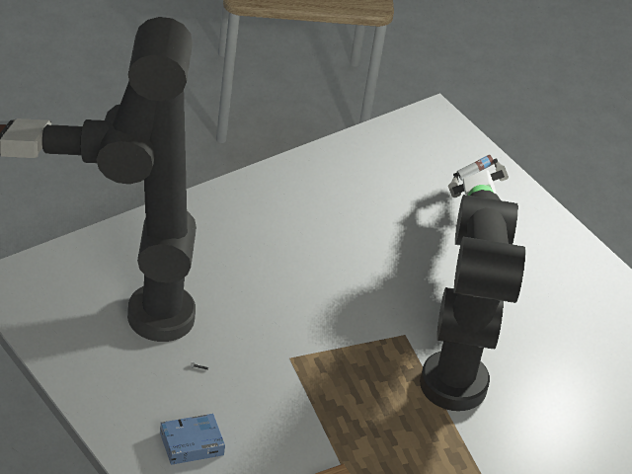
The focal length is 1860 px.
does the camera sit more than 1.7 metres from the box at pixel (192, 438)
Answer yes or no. yes
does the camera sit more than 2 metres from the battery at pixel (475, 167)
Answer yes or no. yes
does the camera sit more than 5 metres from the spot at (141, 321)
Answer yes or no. no
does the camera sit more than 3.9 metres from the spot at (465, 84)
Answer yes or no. yes
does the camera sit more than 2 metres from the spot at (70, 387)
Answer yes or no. yes
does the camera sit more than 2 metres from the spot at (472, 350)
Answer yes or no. yes
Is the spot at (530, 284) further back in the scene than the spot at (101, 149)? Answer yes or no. yes
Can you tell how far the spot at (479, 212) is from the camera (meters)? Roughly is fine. 3.2
